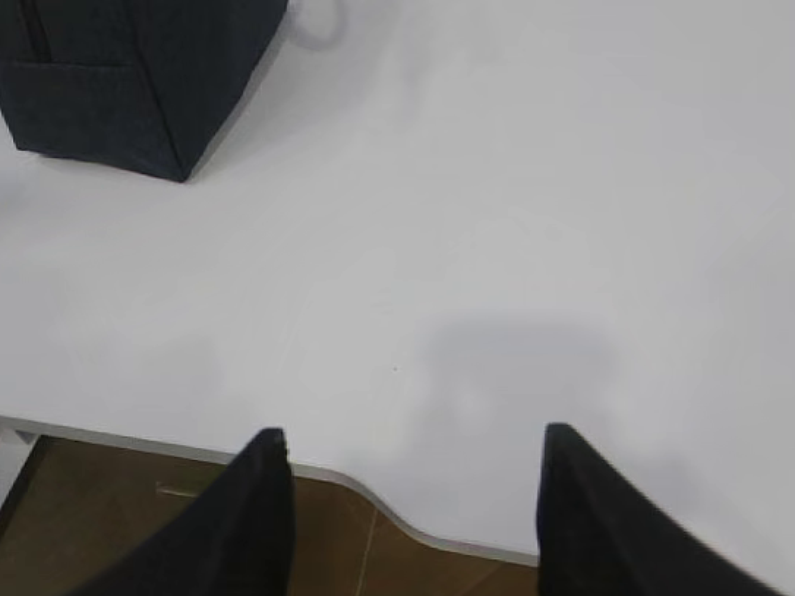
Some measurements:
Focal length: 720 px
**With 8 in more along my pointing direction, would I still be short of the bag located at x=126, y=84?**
yes

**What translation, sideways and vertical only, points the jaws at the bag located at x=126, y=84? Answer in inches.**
left 6.0, up 1.1

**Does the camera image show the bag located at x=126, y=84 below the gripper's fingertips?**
no

